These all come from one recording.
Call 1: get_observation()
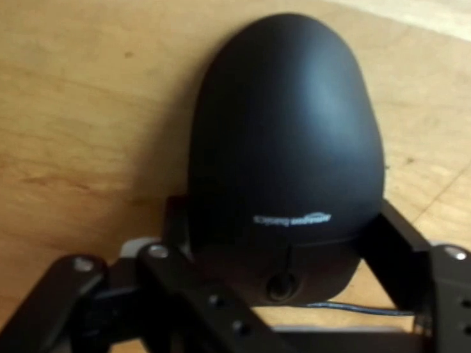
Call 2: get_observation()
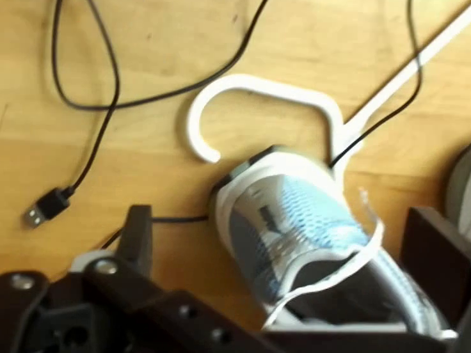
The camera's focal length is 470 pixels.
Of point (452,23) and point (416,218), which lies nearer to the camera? point (416,218)
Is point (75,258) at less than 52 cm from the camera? yes
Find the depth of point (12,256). 30.7 cm
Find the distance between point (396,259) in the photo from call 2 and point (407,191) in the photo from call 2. 6.2 cm
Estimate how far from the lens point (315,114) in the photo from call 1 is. 12.5 cm
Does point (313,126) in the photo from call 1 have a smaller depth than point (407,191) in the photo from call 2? yes
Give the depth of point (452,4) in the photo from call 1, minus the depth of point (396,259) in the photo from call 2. -25.5 cm
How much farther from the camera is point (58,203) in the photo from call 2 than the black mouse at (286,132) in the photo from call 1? 16.4 cm
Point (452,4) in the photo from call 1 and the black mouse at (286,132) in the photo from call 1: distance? 6.4 cm
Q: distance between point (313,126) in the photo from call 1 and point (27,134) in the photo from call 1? 9.2 cm
